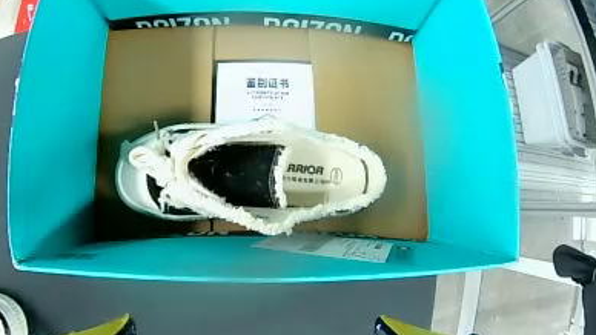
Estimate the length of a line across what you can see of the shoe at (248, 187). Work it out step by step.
Real size ~ 8.3 cm
Endpoints: (243, 226), (259, 121)
Size in the image = sqrt((259 - 243)**2 + (226 - 121)**2) = 106 px
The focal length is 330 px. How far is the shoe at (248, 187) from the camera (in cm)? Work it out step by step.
Distance = focal length * real size / size in the image = 330 * 8.3 / 106 = 25.8 cm
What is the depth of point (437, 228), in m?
0.325
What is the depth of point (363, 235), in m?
0.346
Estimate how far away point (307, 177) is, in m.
0.320
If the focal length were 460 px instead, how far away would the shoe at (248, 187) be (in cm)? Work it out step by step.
Distance = focal length * real size / size in the image = 460 * 8.3 / 106 = 36.0 cm
